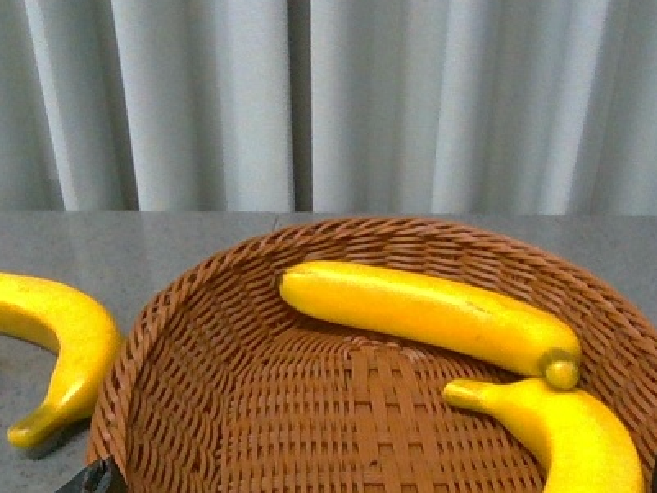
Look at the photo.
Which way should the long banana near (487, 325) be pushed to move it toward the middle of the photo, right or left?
left
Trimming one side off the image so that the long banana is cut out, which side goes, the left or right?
right
